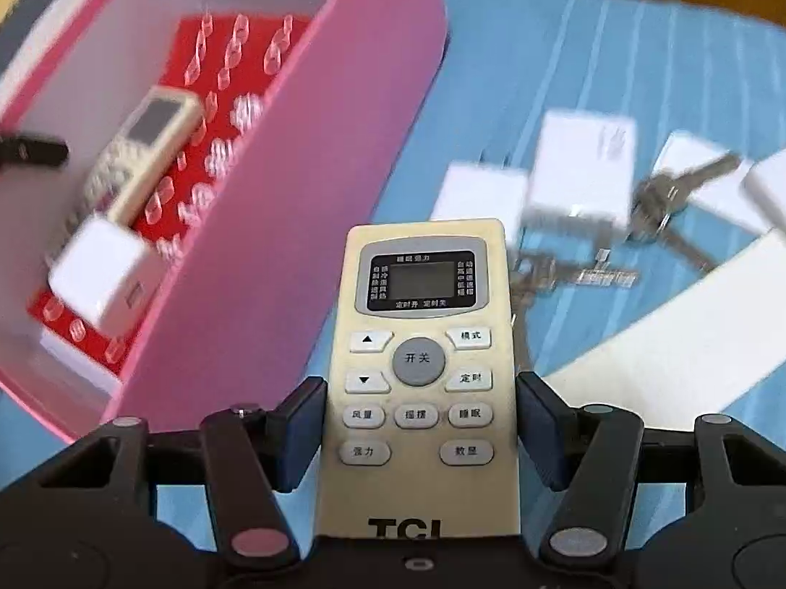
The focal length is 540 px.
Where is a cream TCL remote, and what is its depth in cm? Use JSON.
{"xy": [417, 342], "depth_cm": 13.9}
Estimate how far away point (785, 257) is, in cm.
20.2
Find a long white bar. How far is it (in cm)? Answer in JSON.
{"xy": [701, 313], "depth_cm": 20.4}
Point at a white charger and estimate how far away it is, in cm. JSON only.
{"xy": [100, 282], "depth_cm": 25.4}
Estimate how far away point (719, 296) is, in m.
0.204
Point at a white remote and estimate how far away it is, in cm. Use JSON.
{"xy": [135, 162], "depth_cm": 30.9}
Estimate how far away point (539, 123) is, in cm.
28.3
